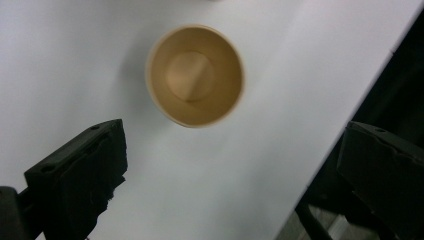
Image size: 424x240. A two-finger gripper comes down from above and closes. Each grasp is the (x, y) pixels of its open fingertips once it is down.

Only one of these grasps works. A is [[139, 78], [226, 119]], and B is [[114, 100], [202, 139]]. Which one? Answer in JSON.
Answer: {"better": "A", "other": "slips"}

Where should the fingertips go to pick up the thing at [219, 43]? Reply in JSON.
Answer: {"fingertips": [[180, 127], [208, 24]]}

